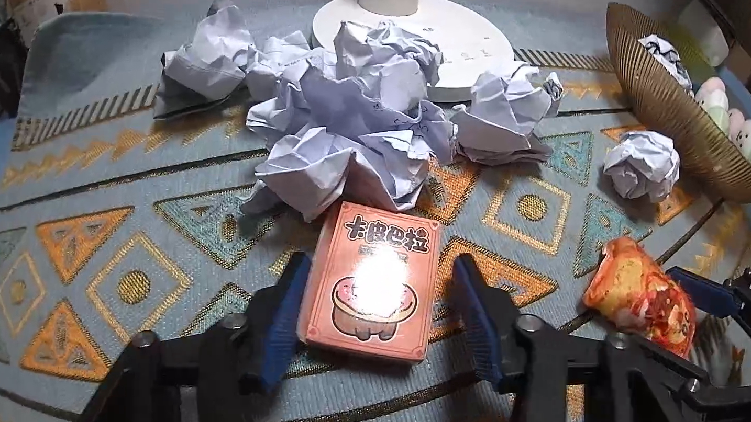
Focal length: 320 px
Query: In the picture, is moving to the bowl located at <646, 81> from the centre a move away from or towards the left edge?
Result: Away from
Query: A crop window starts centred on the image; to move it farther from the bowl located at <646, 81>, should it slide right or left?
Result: Left
